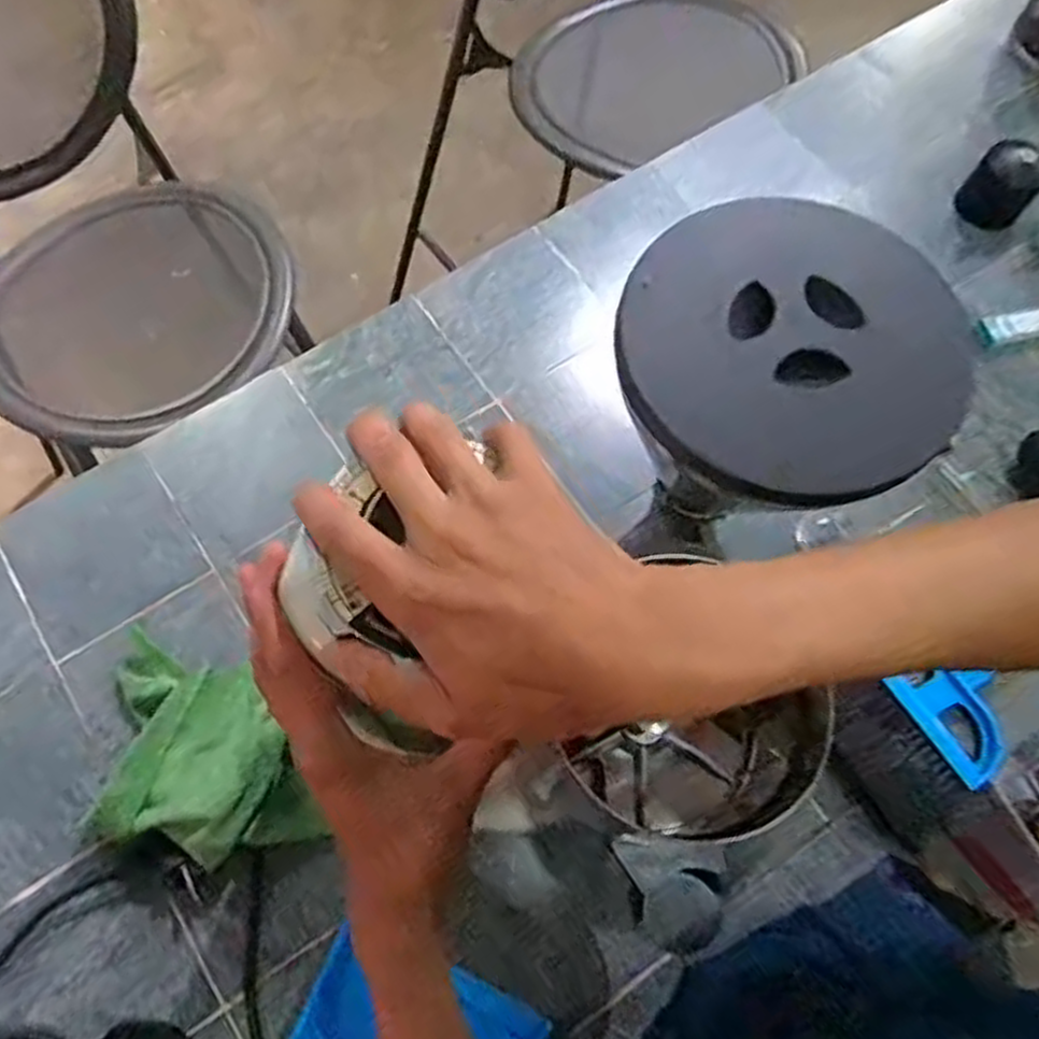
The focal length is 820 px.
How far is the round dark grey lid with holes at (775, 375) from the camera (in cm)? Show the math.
Opposite edges: (614, 355), (977, 355)
Physical span: about 21.3 cm
Apparent span = 977 - 614 = 363 px
Distance = focal length * physical span / apparent span = 820 * 21.3 / 363 = 48.1 cm
